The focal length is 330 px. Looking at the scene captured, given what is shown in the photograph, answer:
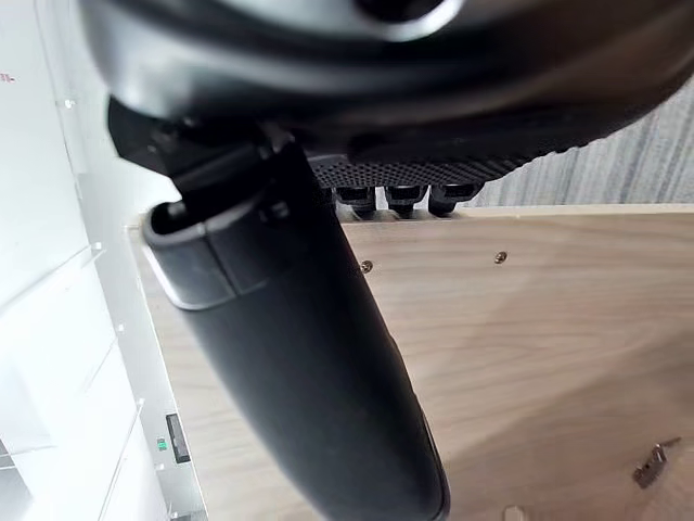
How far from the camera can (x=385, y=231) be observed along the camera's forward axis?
14.9 centimetres

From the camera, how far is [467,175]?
0.259ft

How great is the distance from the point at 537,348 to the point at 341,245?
0.244 meters

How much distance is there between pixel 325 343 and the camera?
5.9 centimetres

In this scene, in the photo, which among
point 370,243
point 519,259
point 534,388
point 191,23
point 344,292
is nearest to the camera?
point 191,23

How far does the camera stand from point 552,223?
0.621 feet

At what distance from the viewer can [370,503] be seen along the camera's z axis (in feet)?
0.242

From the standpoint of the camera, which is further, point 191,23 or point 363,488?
point 363,488

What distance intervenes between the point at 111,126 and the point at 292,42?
0.033 m

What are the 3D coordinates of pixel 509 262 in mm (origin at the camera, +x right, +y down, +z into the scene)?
(90, -1, 191)

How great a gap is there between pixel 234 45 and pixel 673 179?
2.842 ft

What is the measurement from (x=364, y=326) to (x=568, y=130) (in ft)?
0.170

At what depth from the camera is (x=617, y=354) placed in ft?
0.927

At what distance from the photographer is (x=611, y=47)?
45mm

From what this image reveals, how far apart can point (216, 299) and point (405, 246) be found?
0.376ft

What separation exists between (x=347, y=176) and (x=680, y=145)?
0.843m

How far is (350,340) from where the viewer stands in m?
0.061

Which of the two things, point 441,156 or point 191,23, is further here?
point 441,156

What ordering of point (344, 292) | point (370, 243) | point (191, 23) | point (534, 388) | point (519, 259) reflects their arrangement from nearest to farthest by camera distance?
point (191, 23) → point (344, 292) → point (370, 243) → point (519, 259) → point (534, 388)

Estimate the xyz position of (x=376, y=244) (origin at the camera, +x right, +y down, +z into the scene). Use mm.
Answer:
(10, -9, 150)

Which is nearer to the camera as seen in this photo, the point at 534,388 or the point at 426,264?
the point at 426,264

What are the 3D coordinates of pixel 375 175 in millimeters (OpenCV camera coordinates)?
(5, -20, 74)

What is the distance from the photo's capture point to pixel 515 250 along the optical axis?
0.616ft
